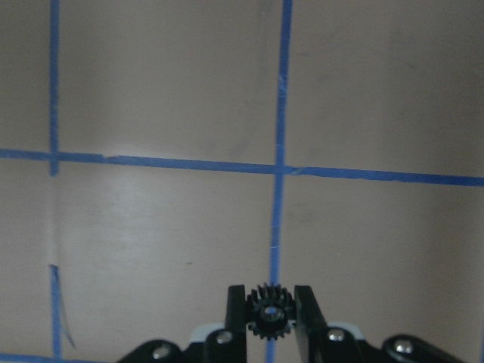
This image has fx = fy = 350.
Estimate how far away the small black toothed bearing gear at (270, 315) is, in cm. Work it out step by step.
True size ≈ 2.1 cm
Endpoints: (270, 285), (270, 338)
Apparent size = 338 - 285 = 53 px
Depth = focal length × true size / apparent size = 350 × 2.1 / 53 = 13.9 cm
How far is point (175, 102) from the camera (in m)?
0.371
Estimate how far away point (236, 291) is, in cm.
14.6
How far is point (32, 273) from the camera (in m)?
0.398
